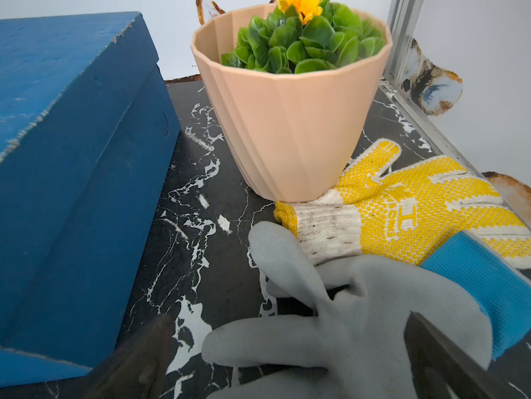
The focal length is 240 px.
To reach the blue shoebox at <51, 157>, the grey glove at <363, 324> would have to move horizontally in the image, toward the left.
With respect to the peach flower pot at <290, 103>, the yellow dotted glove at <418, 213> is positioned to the right in the frame.
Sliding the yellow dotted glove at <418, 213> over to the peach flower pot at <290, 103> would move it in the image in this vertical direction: up.
